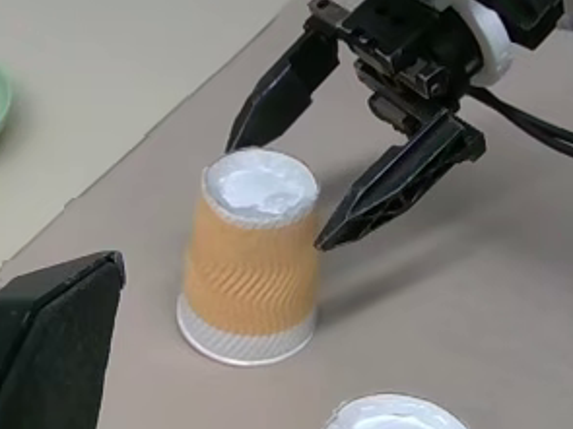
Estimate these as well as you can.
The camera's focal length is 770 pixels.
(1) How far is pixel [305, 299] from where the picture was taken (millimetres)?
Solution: 364
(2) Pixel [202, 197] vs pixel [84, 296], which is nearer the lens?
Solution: pixel [84, 296]
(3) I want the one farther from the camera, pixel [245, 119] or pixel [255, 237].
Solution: pixel [245, 119]
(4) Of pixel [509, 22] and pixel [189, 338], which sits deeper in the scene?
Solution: pixel [189, 338]
